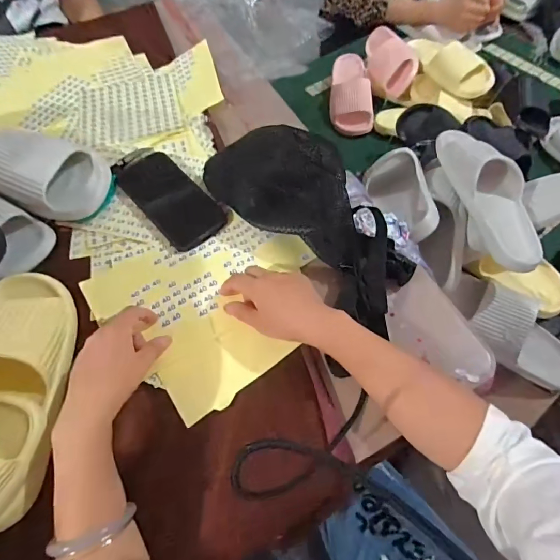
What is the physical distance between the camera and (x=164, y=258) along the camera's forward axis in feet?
1.706

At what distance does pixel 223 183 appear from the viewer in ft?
1.787

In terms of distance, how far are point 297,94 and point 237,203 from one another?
73.6 cm

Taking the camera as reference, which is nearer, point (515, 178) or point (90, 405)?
point (90, 405)

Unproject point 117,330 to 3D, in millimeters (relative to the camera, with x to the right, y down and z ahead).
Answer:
(-161, 50, 408)

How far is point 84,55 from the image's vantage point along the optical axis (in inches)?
31.19

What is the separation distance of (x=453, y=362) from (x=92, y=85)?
0.750 metres

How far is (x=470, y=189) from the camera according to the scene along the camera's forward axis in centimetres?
56.6

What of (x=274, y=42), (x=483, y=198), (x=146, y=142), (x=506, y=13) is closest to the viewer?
(x=483, y=198)

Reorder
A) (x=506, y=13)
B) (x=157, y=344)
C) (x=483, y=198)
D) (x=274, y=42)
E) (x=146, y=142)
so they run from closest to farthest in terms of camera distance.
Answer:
1. (x=157, y=344)
2. (x=483, y=198)
3. (x=146, y=142)
4. (x=274, y=42)
5. (x=506, y=13)

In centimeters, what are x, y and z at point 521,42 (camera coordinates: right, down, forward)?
(71.9, -70.6, 111.1)

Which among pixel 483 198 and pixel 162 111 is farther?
pixel 162 111

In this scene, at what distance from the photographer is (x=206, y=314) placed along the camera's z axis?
472mm

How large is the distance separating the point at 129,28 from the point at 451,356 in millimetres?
885

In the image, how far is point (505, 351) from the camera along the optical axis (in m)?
0.583

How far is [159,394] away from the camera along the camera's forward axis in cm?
42.9

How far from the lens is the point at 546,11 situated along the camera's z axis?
110.4 cm

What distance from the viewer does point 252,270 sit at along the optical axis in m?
0.456

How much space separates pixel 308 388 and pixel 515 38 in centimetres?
127.9

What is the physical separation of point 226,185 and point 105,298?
20.9cm

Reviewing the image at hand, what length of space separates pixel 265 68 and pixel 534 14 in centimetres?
100.0

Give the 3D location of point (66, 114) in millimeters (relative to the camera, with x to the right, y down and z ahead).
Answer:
(-354, -277, 688)

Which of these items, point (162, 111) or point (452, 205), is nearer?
point (452, 205)
